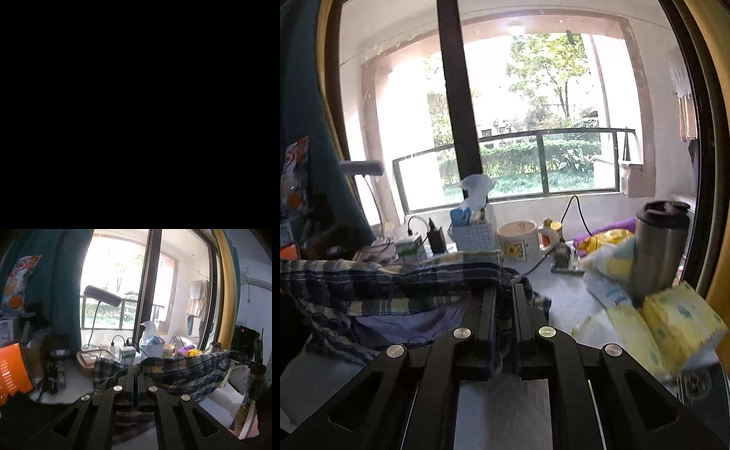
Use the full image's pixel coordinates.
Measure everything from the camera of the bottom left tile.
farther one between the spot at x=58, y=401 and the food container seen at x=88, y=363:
the food container seen at x=88, y=363
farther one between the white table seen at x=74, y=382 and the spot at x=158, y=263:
the spot at x=158, y=263
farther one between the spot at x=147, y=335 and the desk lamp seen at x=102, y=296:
the spot at x=147, y=335
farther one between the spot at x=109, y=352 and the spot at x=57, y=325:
the spot at x=109, y=352
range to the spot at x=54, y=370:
29 cm
